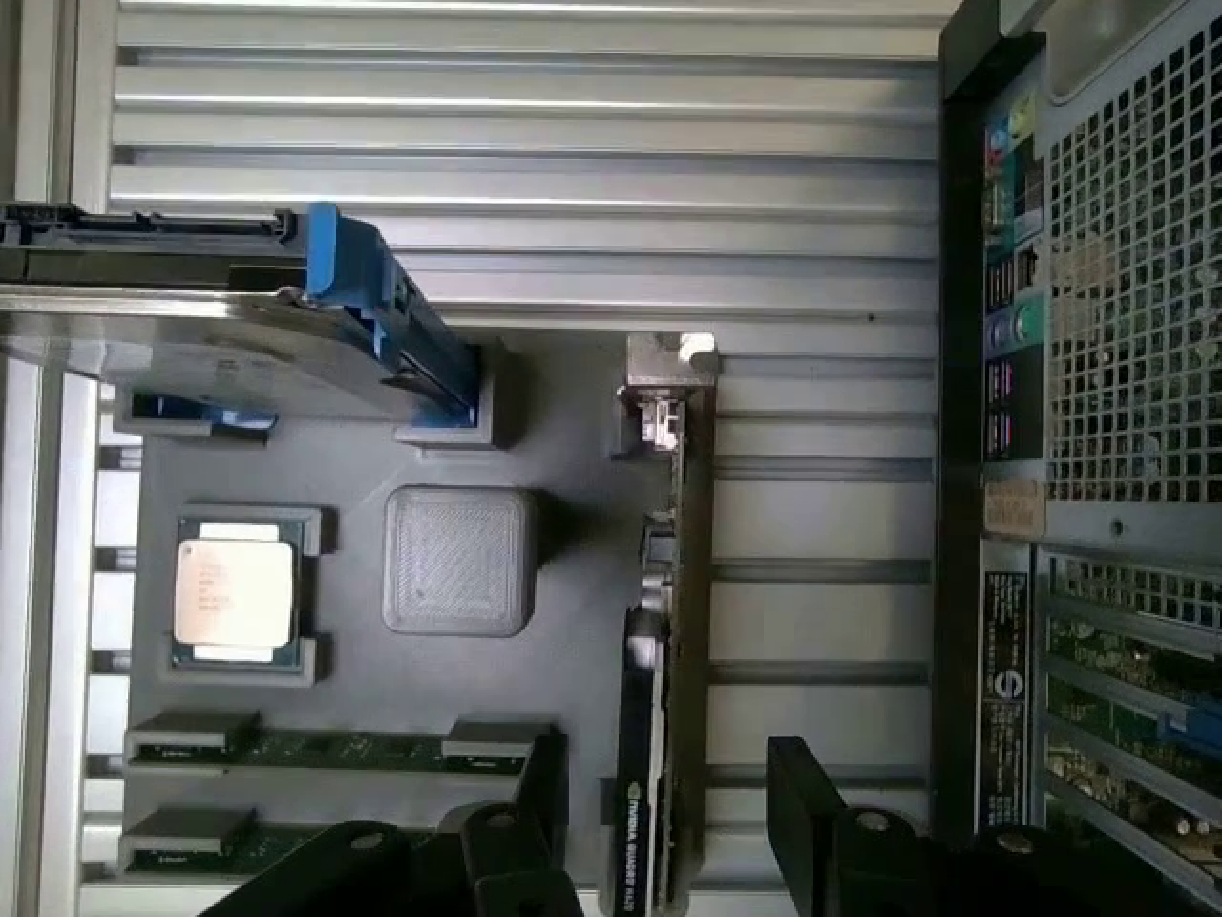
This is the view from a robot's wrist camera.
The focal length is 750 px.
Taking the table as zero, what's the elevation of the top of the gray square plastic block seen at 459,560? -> 14.7 centimeters
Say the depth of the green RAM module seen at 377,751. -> 26.6 centimeters
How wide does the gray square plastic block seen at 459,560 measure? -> 2.9 centimeters
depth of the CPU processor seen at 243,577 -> 27.0 centimeters
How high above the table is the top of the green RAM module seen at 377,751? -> 3.1 centimeters
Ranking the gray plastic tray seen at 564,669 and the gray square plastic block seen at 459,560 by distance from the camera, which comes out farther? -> The gray plastic tray
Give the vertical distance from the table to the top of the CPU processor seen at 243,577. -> 2.1 centimeters
